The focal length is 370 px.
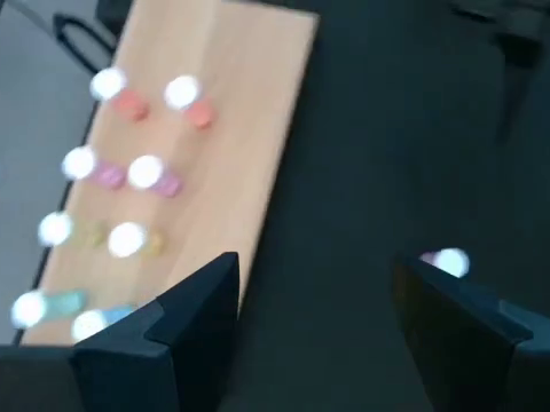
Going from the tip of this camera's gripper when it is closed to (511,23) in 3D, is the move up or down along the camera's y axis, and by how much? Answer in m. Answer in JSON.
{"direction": "up", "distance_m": 0.143}

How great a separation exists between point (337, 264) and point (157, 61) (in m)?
0.287

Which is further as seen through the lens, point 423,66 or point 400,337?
point 423,66

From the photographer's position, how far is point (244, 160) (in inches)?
14.58

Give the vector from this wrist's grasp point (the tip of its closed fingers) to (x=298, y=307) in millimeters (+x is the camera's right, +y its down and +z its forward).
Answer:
(13, 86, 279)

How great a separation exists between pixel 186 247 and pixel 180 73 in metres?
0.181

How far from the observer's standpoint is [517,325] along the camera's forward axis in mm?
63

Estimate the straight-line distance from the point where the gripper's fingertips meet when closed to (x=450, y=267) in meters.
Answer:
0.266

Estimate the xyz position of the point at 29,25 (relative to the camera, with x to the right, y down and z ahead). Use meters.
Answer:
(-0.962, -0.707, 1.455)

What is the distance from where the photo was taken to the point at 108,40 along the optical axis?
4.503 feet

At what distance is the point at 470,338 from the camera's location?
67 mm

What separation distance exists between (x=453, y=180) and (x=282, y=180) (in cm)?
18.5

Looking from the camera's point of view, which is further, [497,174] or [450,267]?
[497,174]

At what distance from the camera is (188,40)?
39.3cm

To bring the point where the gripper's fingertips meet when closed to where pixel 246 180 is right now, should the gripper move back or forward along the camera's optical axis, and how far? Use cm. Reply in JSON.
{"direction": "forward", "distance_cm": 25.8}

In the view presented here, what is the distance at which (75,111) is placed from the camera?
1.380 meters

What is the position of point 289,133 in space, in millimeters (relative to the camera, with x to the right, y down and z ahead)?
(16, -82, 419)

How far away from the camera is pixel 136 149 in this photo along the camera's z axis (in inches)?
14.93

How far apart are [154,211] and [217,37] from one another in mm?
193

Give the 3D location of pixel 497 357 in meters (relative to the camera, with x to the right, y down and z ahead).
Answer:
(0.037, 0.025, 0.060)

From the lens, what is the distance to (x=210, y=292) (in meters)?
0.080

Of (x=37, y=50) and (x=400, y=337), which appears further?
(x=37, y=50)

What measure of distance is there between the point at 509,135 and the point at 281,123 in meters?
0.253

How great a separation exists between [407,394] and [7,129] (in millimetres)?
1602

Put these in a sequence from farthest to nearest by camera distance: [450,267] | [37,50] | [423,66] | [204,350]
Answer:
[37,50] > [423,66] > [450,267] > [204,350]

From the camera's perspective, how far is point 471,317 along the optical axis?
0.219ft

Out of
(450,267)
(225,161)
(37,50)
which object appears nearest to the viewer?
(450,267)
